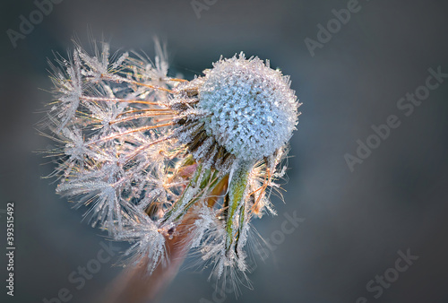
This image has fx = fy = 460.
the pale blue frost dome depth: 56 mm
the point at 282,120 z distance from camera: 58 mm
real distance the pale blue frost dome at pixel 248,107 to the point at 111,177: 22 mm
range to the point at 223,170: 59 mm
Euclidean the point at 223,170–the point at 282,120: 10 mm
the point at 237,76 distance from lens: 57 mm
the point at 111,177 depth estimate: 64 mm
